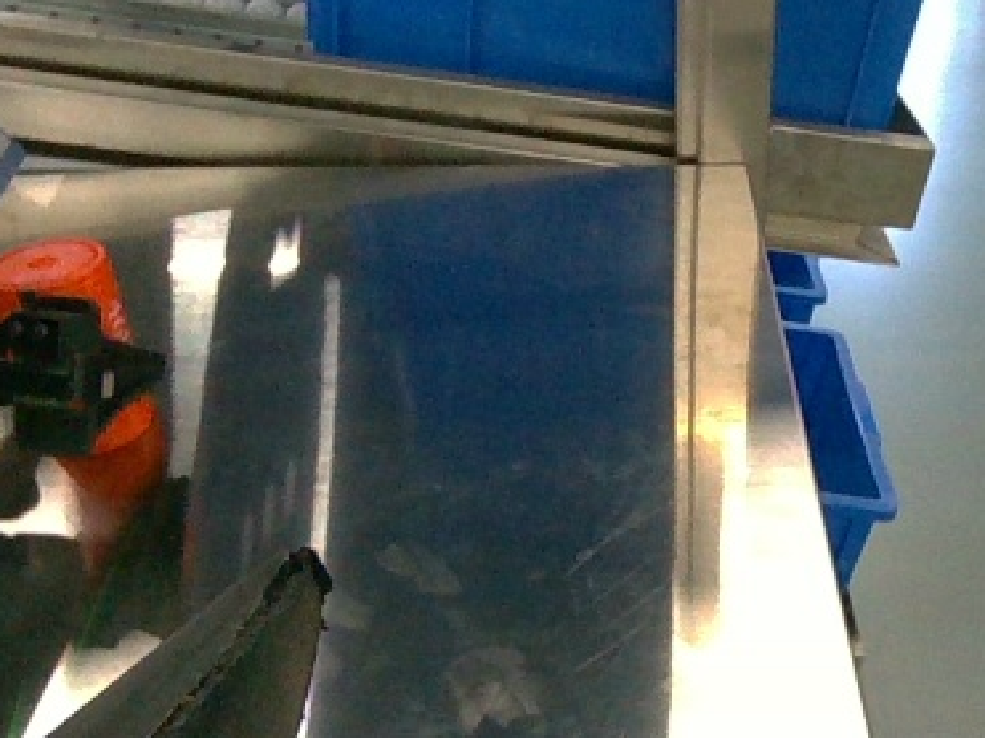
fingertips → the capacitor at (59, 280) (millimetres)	400
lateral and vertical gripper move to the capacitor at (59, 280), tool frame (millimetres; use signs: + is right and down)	(-245, 118)
